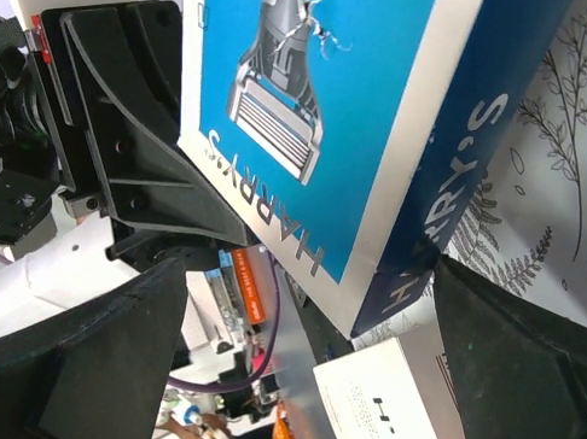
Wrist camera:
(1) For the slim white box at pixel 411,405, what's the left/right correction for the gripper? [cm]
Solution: right by 4
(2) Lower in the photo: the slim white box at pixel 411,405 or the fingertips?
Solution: the slim white box at pixel 411,405
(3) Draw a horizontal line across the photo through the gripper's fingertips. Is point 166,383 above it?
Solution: no
